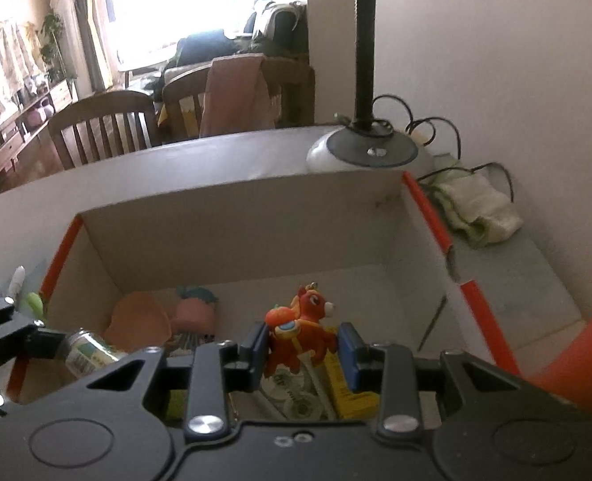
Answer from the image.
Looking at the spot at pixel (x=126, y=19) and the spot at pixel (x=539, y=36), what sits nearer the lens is the spot at pixel (x=539, y=36).
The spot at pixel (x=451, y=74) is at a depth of 49.9 centimeters.
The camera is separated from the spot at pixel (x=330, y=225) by 27.0 centimeters.
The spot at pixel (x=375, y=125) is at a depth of 45.2 centimeters.
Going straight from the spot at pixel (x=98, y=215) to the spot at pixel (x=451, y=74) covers 58.5 centimeters.
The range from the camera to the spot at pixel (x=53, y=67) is 291.0 centimeters.
